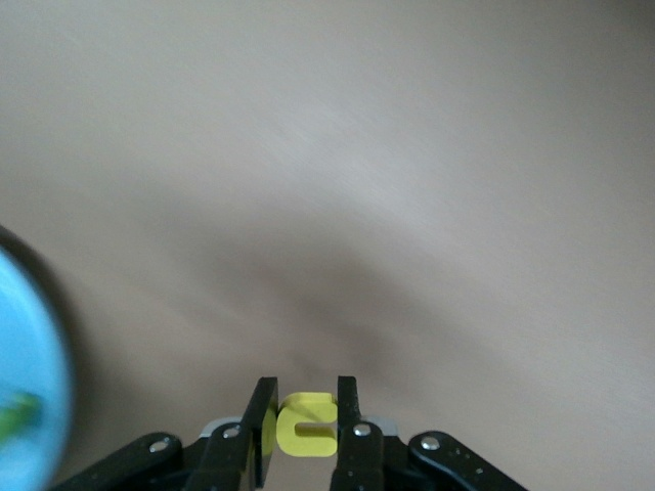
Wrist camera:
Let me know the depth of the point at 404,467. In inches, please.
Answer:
About 4.2 in from the camera.
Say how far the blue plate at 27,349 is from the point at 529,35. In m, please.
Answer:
The distance is about 0.313 m.
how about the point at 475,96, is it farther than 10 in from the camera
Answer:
Nope
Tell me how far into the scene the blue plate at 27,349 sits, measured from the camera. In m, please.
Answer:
That's 0.214 m.
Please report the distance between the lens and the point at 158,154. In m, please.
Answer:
Roughly 0.209 m.
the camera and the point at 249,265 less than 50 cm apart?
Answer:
Yep
